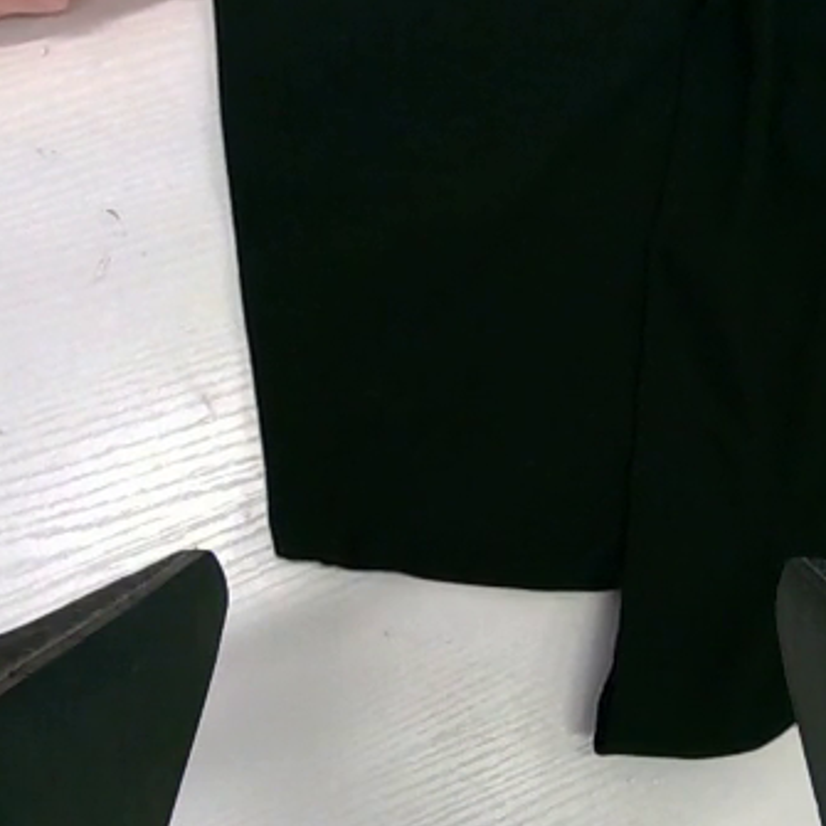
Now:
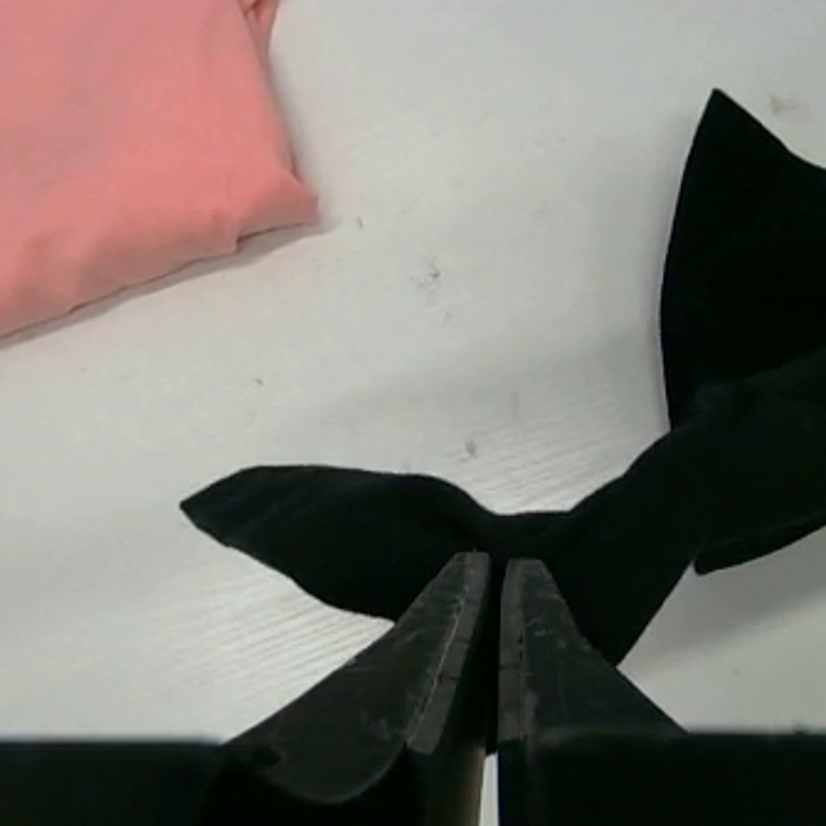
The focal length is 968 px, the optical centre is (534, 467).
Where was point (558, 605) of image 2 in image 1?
on the gripper
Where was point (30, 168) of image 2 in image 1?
out of view
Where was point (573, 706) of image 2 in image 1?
on the gripper
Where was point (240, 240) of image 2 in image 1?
out of view
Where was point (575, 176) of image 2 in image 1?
out of view
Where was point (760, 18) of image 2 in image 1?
out of view
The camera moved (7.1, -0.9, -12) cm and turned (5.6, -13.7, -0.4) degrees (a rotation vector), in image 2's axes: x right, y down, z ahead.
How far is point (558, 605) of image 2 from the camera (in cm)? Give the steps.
Match in image 1: it moves with the camera, so can't triangulate
Depth by eye ≈ 12.0 cm
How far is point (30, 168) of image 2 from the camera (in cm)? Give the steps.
Match in image 1: out of view, so can't triangulate
Depth by eye ≈ 42.0 cm
